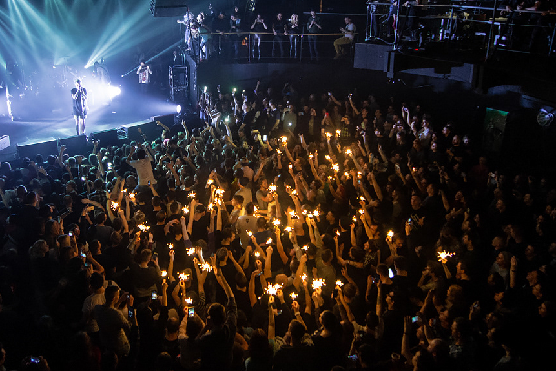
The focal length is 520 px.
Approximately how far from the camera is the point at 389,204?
650 centimetres

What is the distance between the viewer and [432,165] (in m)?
7.34

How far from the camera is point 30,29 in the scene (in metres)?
16.1

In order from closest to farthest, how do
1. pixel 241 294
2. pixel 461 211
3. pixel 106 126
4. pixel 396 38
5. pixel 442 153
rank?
pixel 241 294, pixel 461 211, pixel 442 153, pixel 396 38, pixel 106 126

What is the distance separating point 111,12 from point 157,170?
11769 millimetres

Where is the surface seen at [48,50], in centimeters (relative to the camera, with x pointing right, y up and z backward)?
(-768, 453, -1660)

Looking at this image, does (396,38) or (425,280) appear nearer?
(425,280)

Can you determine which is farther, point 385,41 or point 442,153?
point 385,41

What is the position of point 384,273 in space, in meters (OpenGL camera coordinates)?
(0.99, -0.83, -4.99)

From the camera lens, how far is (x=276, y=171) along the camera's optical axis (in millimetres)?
7727

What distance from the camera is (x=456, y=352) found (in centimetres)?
380

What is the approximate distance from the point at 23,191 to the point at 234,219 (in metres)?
2.60

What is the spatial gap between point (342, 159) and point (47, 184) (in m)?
4.65

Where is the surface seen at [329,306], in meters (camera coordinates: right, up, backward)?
(0.46, -1.10, -4.76)

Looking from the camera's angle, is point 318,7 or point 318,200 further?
point 318,7

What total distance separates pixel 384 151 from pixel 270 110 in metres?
2.91

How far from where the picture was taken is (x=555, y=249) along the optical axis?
5.10m

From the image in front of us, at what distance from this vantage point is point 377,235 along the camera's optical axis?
18.9 ft

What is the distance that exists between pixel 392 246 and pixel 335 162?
124 inches

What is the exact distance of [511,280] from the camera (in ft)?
16.5

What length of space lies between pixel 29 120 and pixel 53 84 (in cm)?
183

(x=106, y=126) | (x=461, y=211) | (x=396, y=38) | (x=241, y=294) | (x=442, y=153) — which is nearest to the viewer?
(x=241, y=294)

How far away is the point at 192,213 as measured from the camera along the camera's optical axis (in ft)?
19.6
